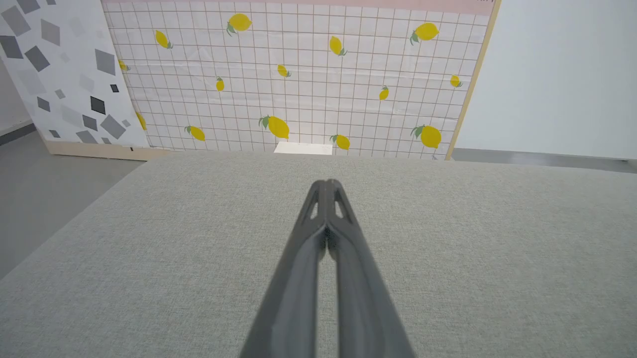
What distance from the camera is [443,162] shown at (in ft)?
1.47

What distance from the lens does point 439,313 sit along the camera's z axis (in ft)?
0.66

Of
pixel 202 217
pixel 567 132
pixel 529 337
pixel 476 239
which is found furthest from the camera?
pixel 567 132

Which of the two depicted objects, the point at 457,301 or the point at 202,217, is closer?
the point at 457,301

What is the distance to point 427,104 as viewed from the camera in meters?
0.87

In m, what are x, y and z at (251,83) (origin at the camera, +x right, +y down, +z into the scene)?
(-0.239, -0.314, 0.874)

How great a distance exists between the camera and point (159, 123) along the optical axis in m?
0.99

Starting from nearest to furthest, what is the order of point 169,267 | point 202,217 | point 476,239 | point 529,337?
point 529,337 < point 169,267 < point 476,239 < point 202,217

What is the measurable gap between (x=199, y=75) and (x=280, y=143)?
0.38 metres

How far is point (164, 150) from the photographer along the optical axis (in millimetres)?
1038

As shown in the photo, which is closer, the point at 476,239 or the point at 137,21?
the point at 476,239

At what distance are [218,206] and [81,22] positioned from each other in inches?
39.66

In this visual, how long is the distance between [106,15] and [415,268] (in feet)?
3.79

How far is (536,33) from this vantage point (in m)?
0.87

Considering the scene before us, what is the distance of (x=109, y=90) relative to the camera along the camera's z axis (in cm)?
92.1

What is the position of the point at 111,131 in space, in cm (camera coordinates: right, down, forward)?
(-89.1, -16.9, 102.3)

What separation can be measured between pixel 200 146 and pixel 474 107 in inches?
46.78

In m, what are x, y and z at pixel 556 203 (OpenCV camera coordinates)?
(0.343, 0.048, 0.335)

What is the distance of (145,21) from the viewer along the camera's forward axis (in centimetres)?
78.4

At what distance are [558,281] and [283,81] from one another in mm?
846

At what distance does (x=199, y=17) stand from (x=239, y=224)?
79.3cm

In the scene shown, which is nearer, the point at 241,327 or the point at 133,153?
the point at 241,327

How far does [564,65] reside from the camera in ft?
3.01
